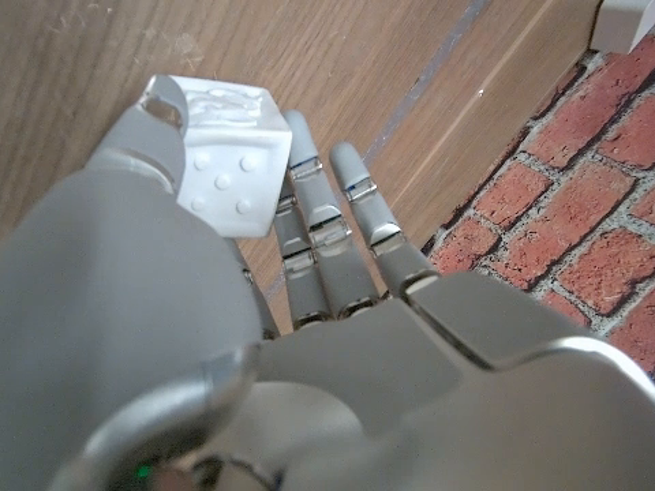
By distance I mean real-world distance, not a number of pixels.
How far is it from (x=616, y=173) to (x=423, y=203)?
0.24 metres

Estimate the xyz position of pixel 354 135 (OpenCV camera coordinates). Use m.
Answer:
(0.021, -0.088, 0.276)

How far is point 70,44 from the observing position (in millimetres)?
120

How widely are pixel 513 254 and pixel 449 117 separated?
0.23 metres

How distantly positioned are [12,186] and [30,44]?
6.2 cm

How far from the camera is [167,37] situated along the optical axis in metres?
0.14

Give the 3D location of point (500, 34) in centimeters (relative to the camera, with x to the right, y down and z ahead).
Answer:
(16.6, -19.1, 33.8)

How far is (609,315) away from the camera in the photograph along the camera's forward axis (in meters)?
0.43

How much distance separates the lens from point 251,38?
0.570 feet

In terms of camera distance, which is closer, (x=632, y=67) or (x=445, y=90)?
(x=445, y=90)

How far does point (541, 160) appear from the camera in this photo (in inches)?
19.79

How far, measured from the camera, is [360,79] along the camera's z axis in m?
0.25

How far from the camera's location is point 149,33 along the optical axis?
0.14 meters

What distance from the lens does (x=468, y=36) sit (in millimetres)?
307

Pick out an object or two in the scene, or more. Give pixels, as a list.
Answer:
- white block (636, 17)
- cube (239, 169)

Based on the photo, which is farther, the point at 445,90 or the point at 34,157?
the point at 445,90

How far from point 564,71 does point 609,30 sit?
2.00 inches
